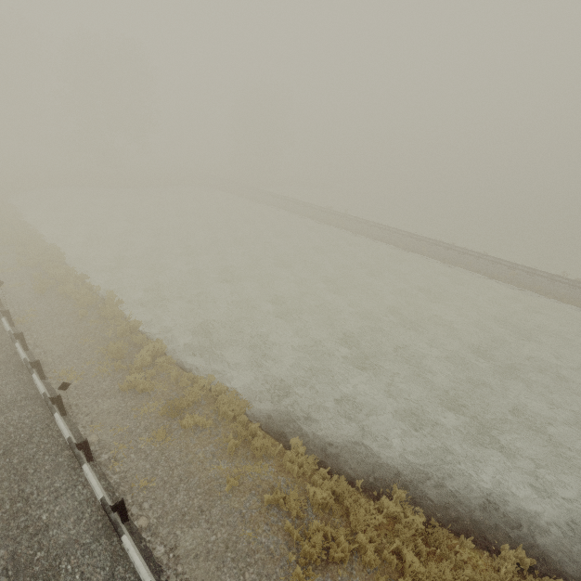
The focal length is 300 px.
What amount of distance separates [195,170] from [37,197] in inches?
1196

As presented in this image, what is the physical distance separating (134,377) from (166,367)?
1.35m

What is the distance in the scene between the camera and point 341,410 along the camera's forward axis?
1108 centimetres

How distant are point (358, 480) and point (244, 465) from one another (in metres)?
3.35

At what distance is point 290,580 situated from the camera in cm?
627

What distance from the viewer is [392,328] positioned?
17.1 metres

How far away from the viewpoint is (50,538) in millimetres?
6209

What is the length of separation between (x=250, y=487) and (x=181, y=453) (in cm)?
219

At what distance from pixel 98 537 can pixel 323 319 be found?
12.8 meters

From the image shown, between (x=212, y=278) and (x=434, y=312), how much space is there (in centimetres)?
1492

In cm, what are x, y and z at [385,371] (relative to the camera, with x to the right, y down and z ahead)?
(434, 370, 1357)

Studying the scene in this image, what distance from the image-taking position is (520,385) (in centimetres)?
1385

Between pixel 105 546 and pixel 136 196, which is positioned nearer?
pixel 105 546

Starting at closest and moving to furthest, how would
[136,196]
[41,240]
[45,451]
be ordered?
1. [45,451]
2. [41,240]
3. [136,196]

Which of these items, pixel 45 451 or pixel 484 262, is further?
pixel 484 262

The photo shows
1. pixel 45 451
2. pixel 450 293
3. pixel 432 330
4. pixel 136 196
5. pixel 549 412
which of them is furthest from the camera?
pixel 136 196

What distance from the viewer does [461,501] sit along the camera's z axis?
28.0ft

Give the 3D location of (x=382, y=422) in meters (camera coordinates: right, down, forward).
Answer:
(3.37, 4.83, 10.85)

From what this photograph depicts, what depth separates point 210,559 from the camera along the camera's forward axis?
21.1 feet

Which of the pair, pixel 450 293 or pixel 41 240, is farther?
pixel 450 293
